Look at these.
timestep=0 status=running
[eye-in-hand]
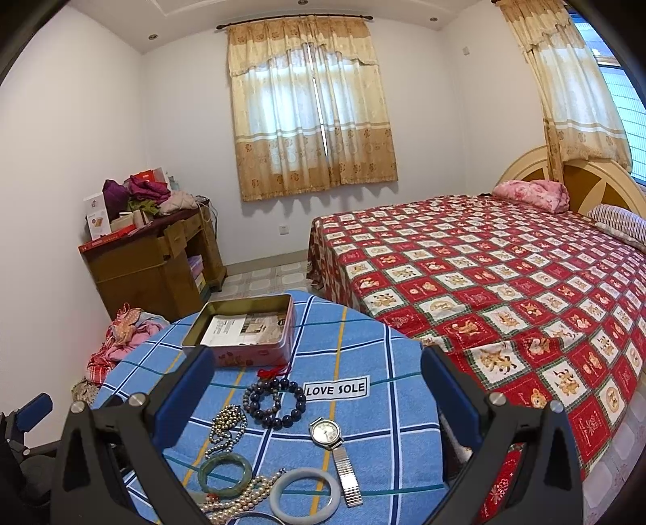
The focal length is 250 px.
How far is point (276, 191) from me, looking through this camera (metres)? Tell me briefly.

2.167 meters or so.

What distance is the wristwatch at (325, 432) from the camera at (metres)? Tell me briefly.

Maybe 0.256 meters.

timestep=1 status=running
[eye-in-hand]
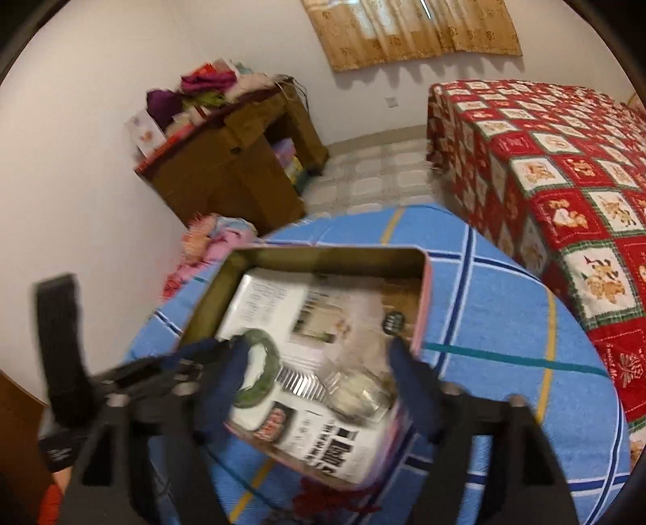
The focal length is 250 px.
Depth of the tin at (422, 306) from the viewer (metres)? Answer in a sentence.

The tin at (422, 306) sits about 0.126 meters away.

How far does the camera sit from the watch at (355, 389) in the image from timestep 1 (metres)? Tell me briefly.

0.148 meters.

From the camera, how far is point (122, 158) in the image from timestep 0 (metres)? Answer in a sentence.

Point (122, 158) in the image from timestep 0 sits about 1.422 meters away.

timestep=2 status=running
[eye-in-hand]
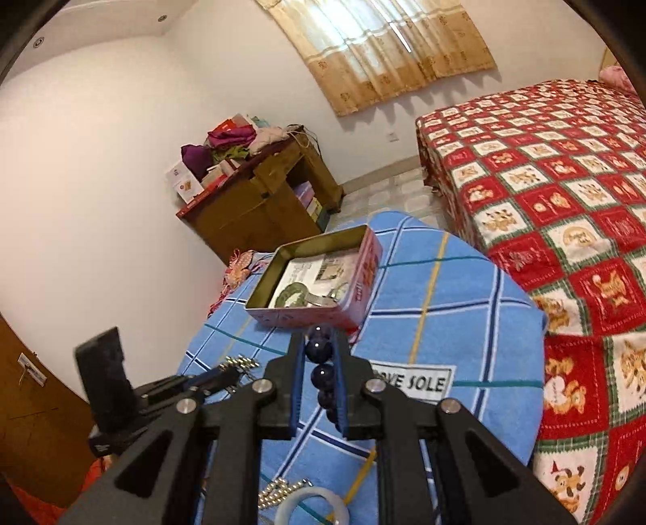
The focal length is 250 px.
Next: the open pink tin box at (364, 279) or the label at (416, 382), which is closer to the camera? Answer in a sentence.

The label is nearer.

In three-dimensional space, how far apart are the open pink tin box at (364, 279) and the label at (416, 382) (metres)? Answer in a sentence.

I get 0.151 meters.

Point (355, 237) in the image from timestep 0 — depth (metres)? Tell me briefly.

0.987 meters from the camera.

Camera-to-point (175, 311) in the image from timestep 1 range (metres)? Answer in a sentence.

It's about 0.308 meters away.

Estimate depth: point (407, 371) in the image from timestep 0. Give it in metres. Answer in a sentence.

It's 0.303 meters away.

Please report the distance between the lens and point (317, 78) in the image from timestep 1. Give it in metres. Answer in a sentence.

The depth is 1.461 meters.

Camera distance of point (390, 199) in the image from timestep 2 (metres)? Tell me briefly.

1.809 meters, roughly.

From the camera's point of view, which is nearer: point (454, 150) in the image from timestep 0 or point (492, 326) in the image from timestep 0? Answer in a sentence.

Pretty sure it's point (492, 326) in the image from timestep 0.

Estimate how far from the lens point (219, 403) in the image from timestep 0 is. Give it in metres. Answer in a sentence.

It's about 0.319 meters away.

